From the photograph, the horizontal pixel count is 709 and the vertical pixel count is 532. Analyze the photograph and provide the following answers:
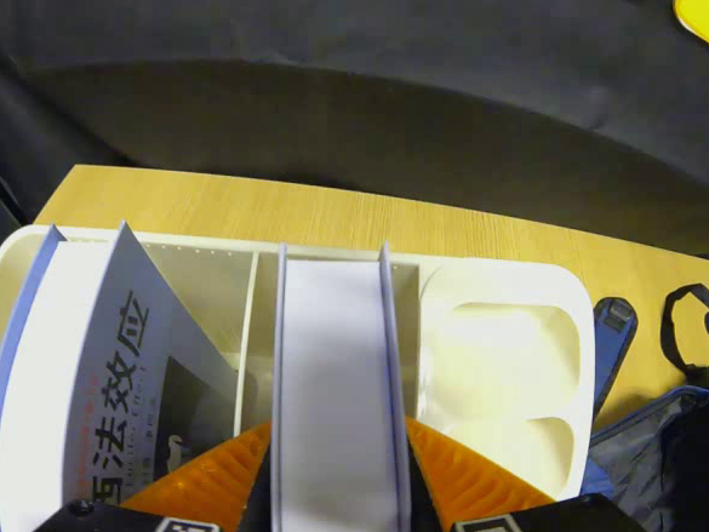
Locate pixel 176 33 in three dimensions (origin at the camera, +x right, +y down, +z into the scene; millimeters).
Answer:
(-166, -249, 269)

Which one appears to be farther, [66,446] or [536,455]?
[536,455]

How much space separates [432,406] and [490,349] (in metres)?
0.05

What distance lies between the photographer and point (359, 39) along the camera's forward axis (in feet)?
0.90

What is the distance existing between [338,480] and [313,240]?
0.34m

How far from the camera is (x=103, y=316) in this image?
9.9cm

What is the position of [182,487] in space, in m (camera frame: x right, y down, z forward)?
(-0.048, 0.071, 0.083)

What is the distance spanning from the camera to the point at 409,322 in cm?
18.8

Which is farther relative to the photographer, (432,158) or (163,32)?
(432,158)

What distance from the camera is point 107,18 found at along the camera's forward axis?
243mm

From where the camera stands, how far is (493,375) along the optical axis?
0.18m

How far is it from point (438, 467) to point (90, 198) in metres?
0.50

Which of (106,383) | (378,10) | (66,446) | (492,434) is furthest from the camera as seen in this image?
(378,10)

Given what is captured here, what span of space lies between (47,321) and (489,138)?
38.5 cm

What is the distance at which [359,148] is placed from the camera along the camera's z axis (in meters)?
0.39

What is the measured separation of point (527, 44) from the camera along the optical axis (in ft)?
0.83

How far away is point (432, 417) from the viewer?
0.528 feet

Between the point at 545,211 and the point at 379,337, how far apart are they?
1.327 ft

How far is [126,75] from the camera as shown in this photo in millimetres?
307

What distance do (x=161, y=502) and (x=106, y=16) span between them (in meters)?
0.44

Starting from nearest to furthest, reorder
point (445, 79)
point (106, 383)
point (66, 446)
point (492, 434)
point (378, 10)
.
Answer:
point (66, 446) → point (106, 383) → point (492, 434) → point (378, 10) → point (445, 79)

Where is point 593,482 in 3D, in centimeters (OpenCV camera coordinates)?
(22.0, 22.5, 24.6)

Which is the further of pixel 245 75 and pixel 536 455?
pixel 245 75
